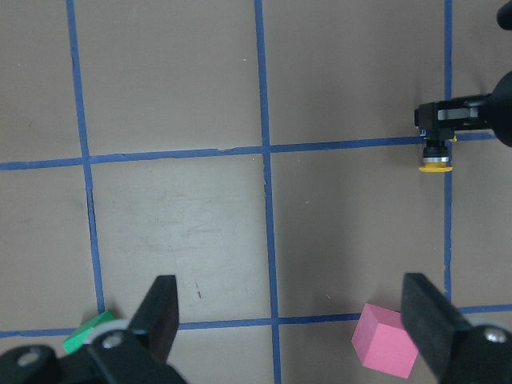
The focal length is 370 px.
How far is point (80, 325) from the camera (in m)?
0.519
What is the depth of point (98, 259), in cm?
50.8
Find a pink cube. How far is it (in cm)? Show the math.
Location: (385, 347)
Opposite edges: (377, 369), (396, 312)
Size in pixels = sqrt((396 - 377)**2 + (369 - 312)**2) = 60 px
Physical size ~ 7.9 cm
Depth = focal length * physical size / size in pixels = 370 * 7.9 / 60 = 48.7 cm
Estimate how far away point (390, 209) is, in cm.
50.1
